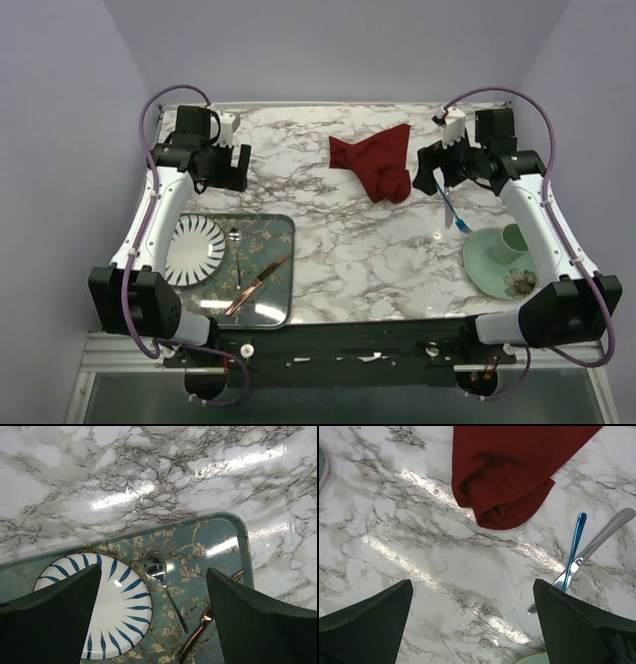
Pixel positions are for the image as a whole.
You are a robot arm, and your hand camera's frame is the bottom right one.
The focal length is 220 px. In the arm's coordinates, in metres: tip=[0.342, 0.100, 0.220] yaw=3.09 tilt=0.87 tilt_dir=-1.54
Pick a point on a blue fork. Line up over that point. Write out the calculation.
Blue fork: at (579, 533)
Where the gripper would land: (489, 567)
Error right in the image ≈ 0.141 m
Error up in the image ≈ 0.053 m
Image right, in the arm's axes = (cos(yaw), sin(yaw)) = (cos(3.09), sin(3.09)) = (-0.999, 0.052)
Image up, in the arm's axes = (-sin(yaw), cos(yaw)) = (-0.052, -0.999)
Move = error right × image right + error up × image up = 0.141 × (-0.999, 0.052) + 0.053 × (-0.052, -0.999) = (-0.144, -0.046) m
Target = tip + move = (0.342, 0.100) + (-0.144, -0.046) = (0.198, 0.054) m
Length of the move = √((-0.144)² + (-0.046)²) = 0.151 m
Lined up before moving (within 0.02 m)? 0.151 ≥ 0.02, so no
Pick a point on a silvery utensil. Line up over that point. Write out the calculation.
Silvery utensil: at (610, 528)
Where the gripper would land: (489, 567)
Error right in the image ≈ 0.189 m
Error up in the image ≈ 0.061 m
Image right, in the arm's axes = (cos(yaw), sin(yaw)) = (cos(3.09), sin(3.09)) = (-0.999, 0.052)
Image up, in the arm's axes = (-sin(yaw), cos(yaw)) = (-0.052, -0.999)
Move = error right × image right + error up × image up = 0.189 × (-0.999, 0.052) + 0.061 × (-0.052, -0.999) = (-0.192, -0.051) m
Target = tip + move = (0.342, 0.100) + (-0.192, -0.051) = (0.150, 0.049) m
Length of the move = √((-0.192)² + (-0.051)²) = 0.199 m
Lined up before moving (within 0.02 m)? 0.199 ≥ 0.02, so no
